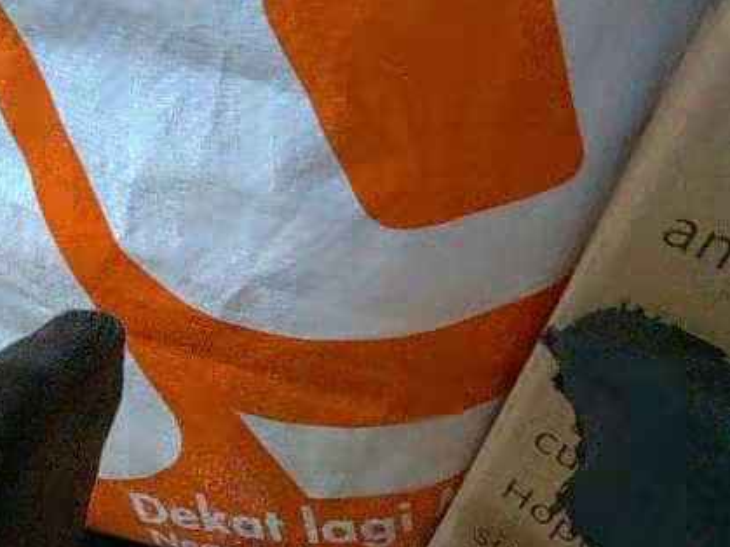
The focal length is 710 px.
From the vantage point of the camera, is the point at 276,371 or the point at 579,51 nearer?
the point at 579,51

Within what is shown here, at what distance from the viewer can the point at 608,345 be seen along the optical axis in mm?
94

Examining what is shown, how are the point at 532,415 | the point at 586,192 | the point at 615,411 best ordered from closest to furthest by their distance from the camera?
the point at 615,411, the point at 532,415, the point at 586,192

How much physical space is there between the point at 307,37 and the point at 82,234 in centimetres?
7.9

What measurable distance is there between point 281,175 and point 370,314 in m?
0.04

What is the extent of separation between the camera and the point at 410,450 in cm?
19.7

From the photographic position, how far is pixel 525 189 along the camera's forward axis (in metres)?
0.15

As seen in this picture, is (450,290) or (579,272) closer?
(579,272)

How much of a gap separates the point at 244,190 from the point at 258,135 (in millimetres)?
14

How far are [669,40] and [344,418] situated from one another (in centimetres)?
11.7

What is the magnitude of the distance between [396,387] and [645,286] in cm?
9.1

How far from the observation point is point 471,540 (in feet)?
0.45

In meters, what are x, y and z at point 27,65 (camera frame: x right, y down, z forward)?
(-0.076, -0.047, 0.151)

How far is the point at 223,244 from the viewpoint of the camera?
6.30 inches

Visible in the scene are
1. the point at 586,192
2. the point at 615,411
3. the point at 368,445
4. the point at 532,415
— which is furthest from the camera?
the point at 368,445

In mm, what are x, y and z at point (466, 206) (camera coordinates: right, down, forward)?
(21, -14, 151)

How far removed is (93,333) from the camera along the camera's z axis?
8.9 cm

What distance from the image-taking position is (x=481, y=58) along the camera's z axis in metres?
0.13

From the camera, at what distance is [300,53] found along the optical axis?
0.13 m

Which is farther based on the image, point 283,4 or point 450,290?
point 450,290

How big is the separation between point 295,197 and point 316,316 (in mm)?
33

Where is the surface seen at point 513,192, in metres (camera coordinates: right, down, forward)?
(0.031, -0.017, 0.152)

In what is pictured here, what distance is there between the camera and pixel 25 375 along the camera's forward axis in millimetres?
72
